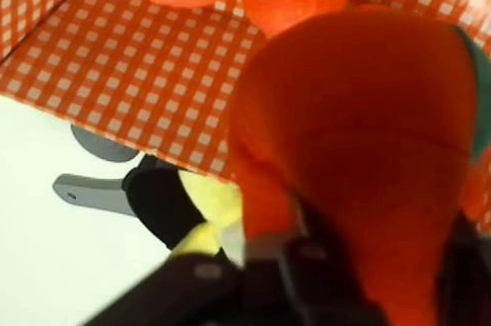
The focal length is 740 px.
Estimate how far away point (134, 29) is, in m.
0.394
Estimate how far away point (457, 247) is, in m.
0.135
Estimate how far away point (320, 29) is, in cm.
17.1
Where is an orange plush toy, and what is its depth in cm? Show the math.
Position in the image: (359, 109)
Endpoints: (229, 147), (460, 206)
Span in the image = √((460 - 229)² + (206 - 147)²) = 238 px
Actual span ≈ 5.3 cm
Distance from the camera = focal length × actual span / span in the image = 740 × 5.3 / 238 = 16.5 cm
